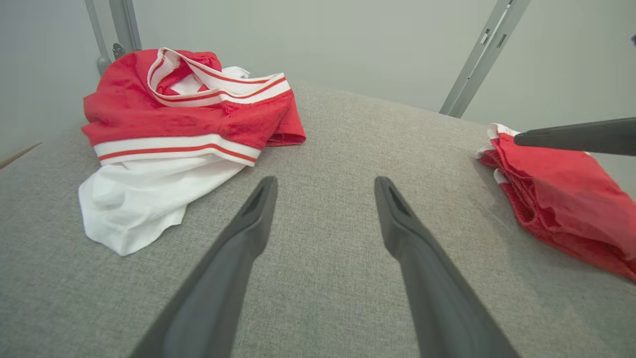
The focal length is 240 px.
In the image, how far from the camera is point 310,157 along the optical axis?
0.261 metres

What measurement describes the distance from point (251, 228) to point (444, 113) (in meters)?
0.847

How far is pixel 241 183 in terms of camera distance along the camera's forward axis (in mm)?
218

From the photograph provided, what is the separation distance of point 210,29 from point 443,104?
73.8cm

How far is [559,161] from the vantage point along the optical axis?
25.8 centimetres

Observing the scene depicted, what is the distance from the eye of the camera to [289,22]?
2.181 ft

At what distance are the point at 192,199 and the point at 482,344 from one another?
191 millimetres

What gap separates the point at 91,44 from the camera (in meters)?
0.595

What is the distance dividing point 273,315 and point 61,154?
250mm

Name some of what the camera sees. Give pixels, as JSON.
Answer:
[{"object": "white band", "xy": [198, 144]}]

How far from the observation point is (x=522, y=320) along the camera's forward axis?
0.173 meters

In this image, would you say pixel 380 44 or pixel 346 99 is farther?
pixel 380 44

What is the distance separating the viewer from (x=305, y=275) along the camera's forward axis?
17.2cm

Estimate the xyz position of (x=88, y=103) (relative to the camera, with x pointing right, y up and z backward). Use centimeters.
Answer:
(-22.7, 6.7, -23.1)

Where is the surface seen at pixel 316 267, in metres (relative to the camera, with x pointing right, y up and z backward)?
(-0.001, -0.070, -0.177)

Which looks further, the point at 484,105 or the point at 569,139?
the point at 484,105

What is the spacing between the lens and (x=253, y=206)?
0.296 ft

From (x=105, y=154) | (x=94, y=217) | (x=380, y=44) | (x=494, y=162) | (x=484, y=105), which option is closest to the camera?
(x=94, y=217)
